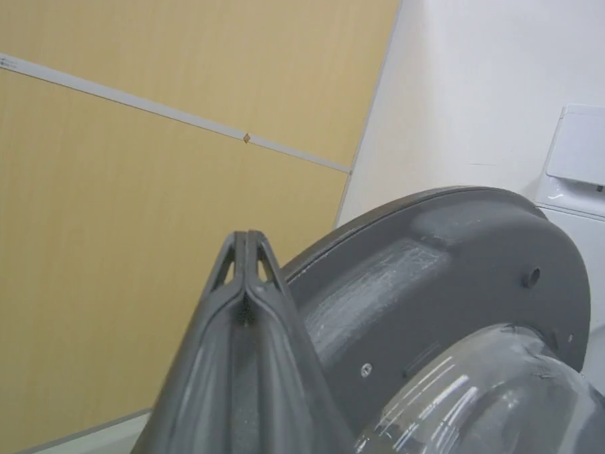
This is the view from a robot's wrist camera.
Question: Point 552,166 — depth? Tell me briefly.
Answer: Depth: 453 millimetres.

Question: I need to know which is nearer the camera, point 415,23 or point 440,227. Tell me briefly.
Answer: Point 440,227, it seems.

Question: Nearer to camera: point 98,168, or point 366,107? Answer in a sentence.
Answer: I'd say point 98,168.

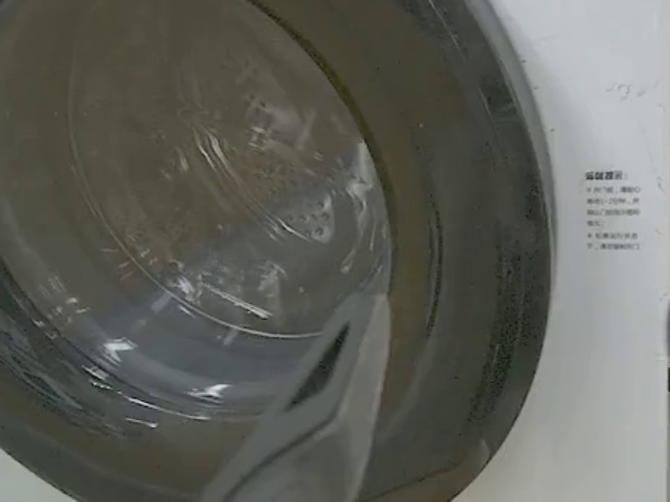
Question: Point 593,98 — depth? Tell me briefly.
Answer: Depth: 347 millimetres.

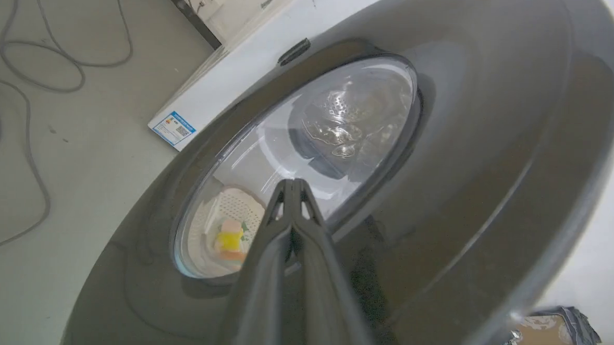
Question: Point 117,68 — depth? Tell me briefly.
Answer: Depth: 628 millimetres.

